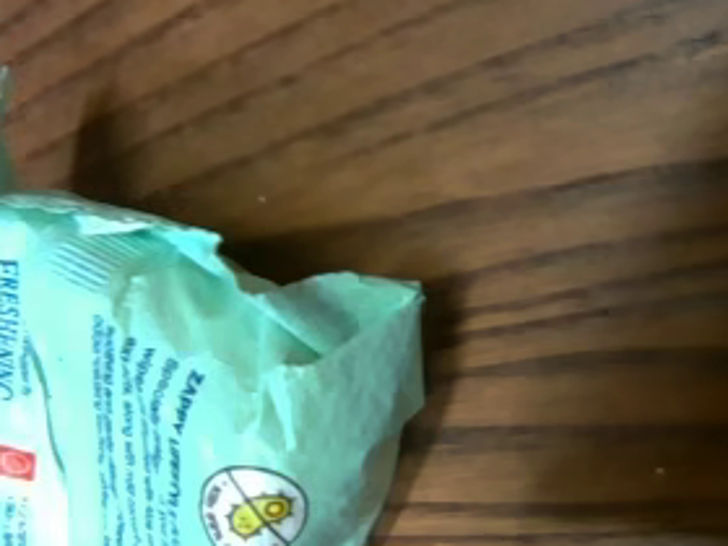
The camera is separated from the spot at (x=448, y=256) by 11 centimetres.
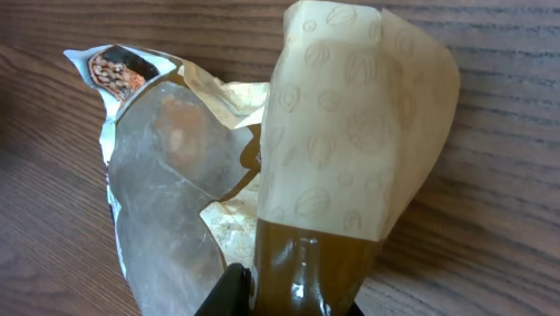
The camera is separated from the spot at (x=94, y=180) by 25 centimetres.
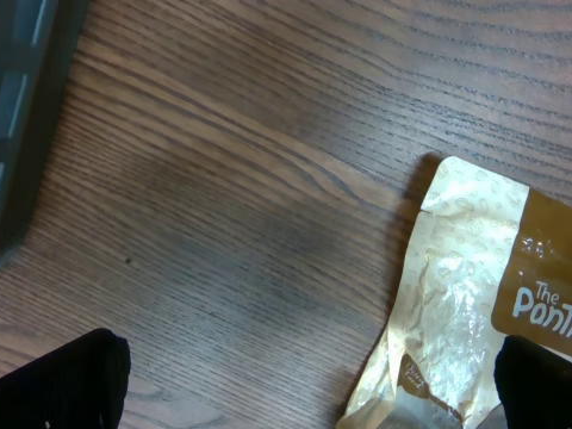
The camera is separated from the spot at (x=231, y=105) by 19 centimetres.
